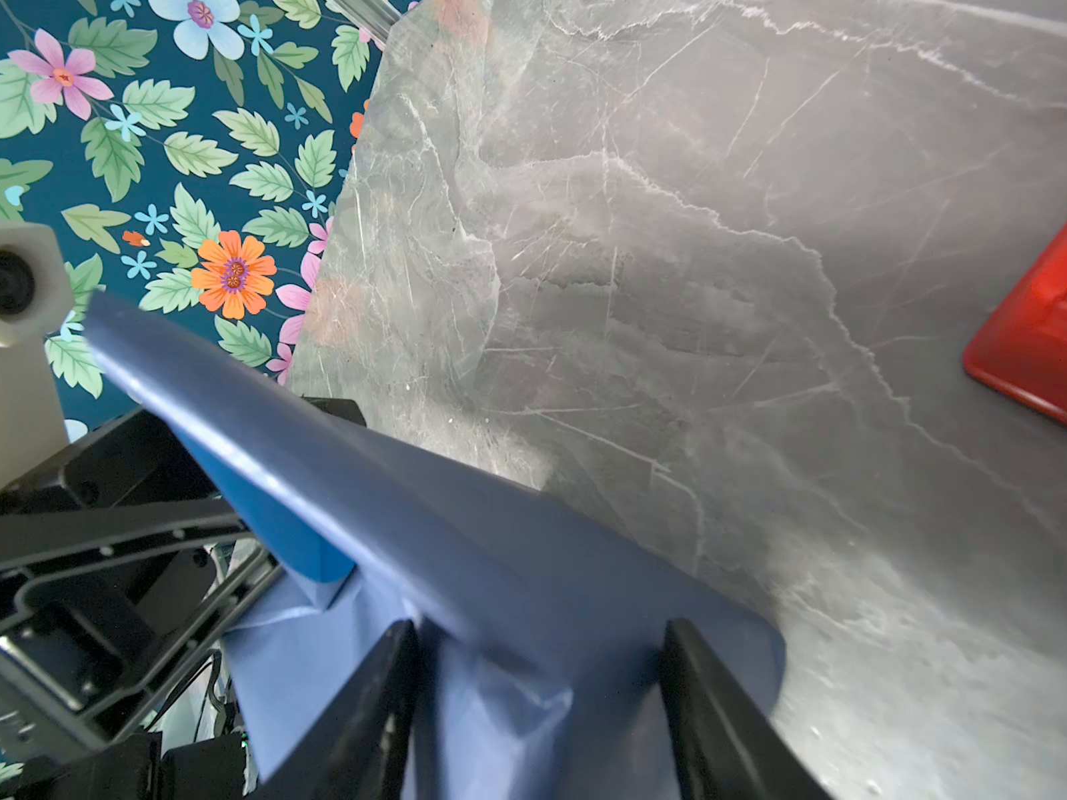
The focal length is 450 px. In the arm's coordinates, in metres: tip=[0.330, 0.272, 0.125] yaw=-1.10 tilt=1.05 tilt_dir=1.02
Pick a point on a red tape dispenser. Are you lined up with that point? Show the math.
Red tape dispenser: pixel (1057, 348)
Where the gripper would land if lowered straight down: (535, 641)
Offset right in the picture ≈ 0.097 m
Offset up in the picture ≈ 0.055 m
Picture right, in the arm's axes = (cos(yaw), sin(yaw)) = (cos(-1.10), sin(-1.10)) = (0.454, -0.891)
Picture up, in the arm's axes = (-sin(yaw), cos(yaw)) = (0.891, 0.454)
Move = offset right × picture right + offset up × picture up = 0.097 × (0.454, -0.891) + 0.055 × (0.891, 0.454) = (0.093, -0.061) m
New position = tip + move = (0.330, 0.272) + (0.093, -0.061) = (0.423, 0.211) m
Length of the move = √(0.093² + (-0.061)²) = 0.111 m
Lined up (within 0.02 m)? 0.111 ≥ 0.02, so no
